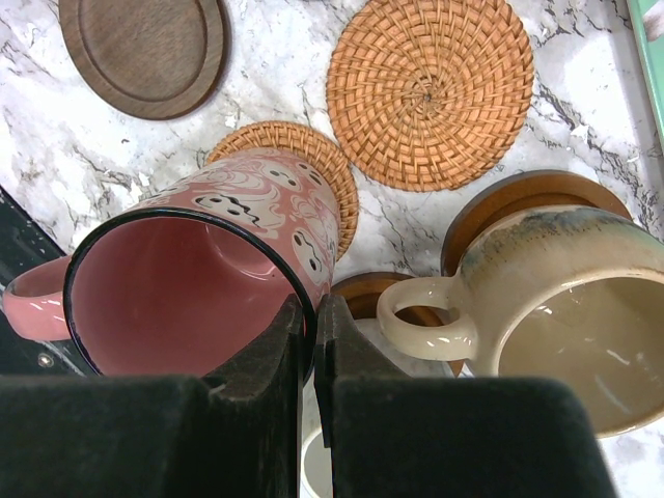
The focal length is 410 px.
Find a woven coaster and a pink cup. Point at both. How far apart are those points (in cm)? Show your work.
Woven coaster: at (430, 77), depth ≈ 21.1 cm
Pink cup: at (185, 275), depth ≈ 19.4 cm
Gap in the image plane ≈ 15.8 cm
Depth gap = 21.1 - 19.4 = 1.7 cm
Total distance = sqrt(gap in the image plane^2 + depth gap^2) = sqrt(15.8^2 + 1.7^2) = 15.9 cm
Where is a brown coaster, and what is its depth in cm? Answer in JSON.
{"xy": [150, 56], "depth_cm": 21.7}
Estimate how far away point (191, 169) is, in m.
0.246
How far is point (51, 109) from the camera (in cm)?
23.8
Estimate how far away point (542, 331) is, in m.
0.238
